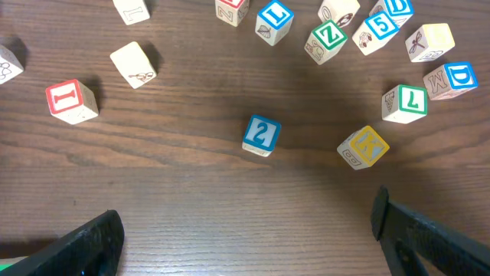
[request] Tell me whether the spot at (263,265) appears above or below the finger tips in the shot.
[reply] In the shot, the spot at (263,265) is below the finger tips.
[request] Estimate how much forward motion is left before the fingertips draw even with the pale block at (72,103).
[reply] Only counting the approach direction, the pale block at (72,103) is forward of the fingertip plane by 6.0 in.
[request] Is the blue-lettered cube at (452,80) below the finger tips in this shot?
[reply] No.
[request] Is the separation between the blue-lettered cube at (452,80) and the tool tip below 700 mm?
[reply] Yes
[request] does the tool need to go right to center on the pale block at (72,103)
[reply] No
